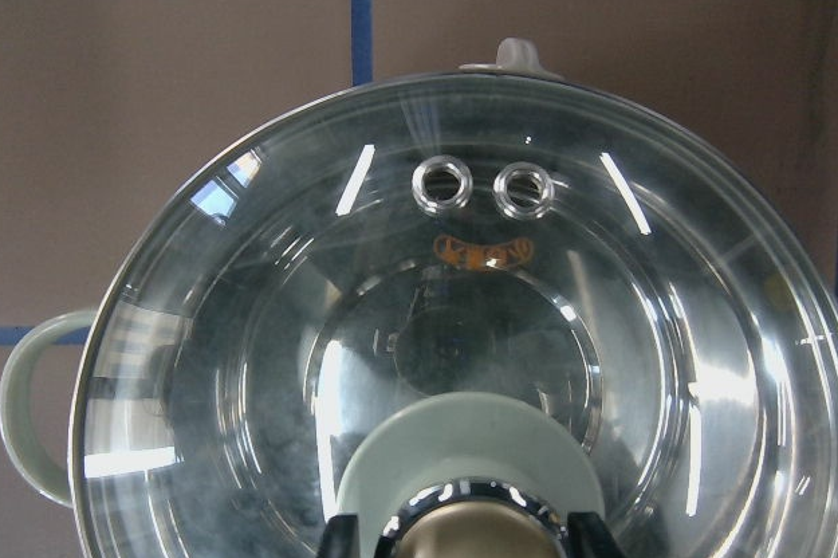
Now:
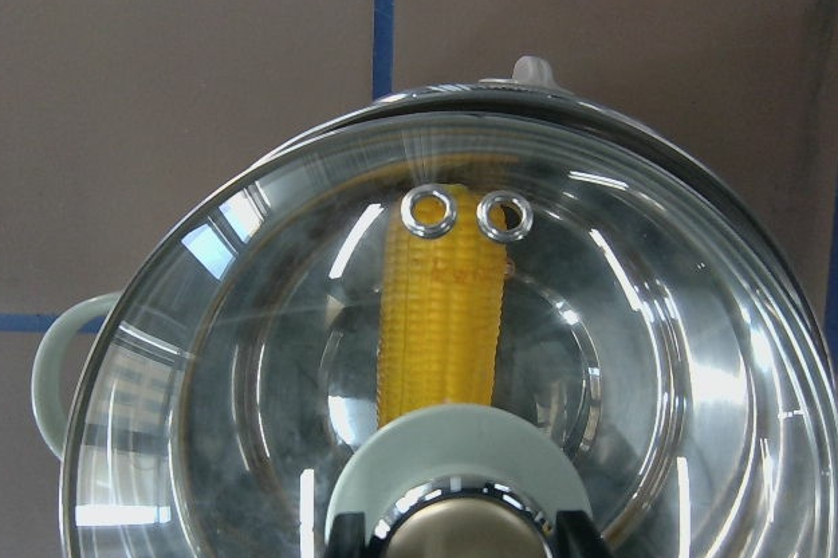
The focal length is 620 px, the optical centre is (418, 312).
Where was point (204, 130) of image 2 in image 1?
[178, 129]
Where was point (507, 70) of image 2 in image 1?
[493, 52]
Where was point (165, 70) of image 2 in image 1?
[134, 67]
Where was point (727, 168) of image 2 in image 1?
[728, 147]
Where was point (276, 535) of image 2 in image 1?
[266, 553]
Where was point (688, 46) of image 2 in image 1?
[683, 19]
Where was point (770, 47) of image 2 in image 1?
[770, 17]
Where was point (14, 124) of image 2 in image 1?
out of view
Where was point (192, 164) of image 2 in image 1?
[167, 164]
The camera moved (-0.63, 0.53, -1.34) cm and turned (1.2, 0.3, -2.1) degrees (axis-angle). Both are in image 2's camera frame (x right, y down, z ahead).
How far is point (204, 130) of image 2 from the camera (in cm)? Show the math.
Match in image 1: (178, 129)
Lens distortion: small
With the camera's turn undone = (178, 129) rotated by (-1.2, -0.3, 2.1) degrees = (182, 134)
Shift in x = 182 − 204 = -22 px
Pixels from centre = 182 − 418 = -236 px
Depth = (focal length × move right − pixels from centre × move ahead) / shift = (620 × (-0.63) − (-236) × (-1.34)) / (-22) = (-390.6 − 316.24) / (-22) = -706.84 / (-22) = 32.1 cm
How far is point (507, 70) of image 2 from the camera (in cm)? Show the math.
Match in image 1: (493, 52)
Lens distortion: small
With the camera's turn undone = (493, 52) rotated by (-1.2, -0.3, 2.1) degrees = (498, 70)
Shift in x = 498 − 507 = -9 px, too small to triangulate
Depth ≈ 31.2 cm
